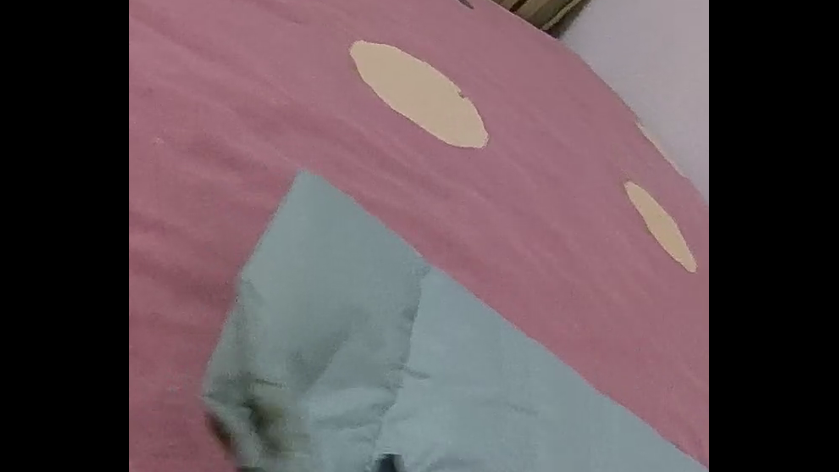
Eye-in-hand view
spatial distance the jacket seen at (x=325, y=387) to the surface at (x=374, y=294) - 0.040 m
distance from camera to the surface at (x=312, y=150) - 0.229 m
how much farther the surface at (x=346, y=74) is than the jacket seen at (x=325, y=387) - 0.158 m
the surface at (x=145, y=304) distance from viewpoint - 0.129 m
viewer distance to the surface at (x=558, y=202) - 0.357 m
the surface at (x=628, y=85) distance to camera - 0.868 m
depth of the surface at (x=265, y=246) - 0.162 m
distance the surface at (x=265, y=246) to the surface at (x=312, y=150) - 0.078 m
